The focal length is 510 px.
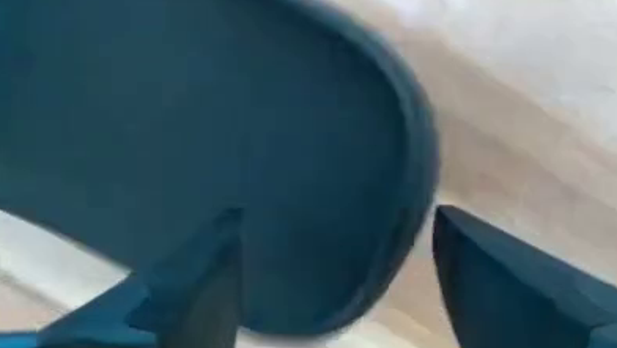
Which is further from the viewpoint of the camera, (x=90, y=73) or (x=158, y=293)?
(x=90, y=73)

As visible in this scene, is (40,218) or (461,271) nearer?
(461,271)

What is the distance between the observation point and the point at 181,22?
0.153 m

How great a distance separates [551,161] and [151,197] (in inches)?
4.85

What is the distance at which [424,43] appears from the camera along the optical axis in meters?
0.145

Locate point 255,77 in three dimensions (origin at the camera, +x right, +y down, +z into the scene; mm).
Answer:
(-16, -29, 153)

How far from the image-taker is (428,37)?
0.144 m

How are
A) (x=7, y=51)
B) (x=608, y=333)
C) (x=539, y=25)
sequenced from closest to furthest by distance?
(x=608, y=333)
(x=539, y=25)
(x=7, y=51)

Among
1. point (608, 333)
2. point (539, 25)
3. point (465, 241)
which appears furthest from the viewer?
point (539, 25)

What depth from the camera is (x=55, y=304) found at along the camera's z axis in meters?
0.186

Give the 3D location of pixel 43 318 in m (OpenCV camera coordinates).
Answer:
(-0.098, 0.053, 0.188)

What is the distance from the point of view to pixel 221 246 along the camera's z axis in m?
0.082

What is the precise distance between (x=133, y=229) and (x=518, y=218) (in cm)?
12.2

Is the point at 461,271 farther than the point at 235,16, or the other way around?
the point at 235,16

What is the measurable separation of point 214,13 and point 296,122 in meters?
0.041

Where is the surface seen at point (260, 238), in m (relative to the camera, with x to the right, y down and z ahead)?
(-0.016, 0.020, 0.165)

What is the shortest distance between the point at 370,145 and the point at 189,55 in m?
0.062

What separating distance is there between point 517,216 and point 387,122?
0.047 m

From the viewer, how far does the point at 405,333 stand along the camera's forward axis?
0.546 ft

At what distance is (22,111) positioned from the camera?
16.8 cm

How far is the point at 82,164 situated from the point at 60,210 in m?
0.019

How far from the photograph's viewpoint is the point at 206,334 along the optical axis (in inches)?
3.00

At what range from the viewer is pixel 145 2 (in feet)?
0.502
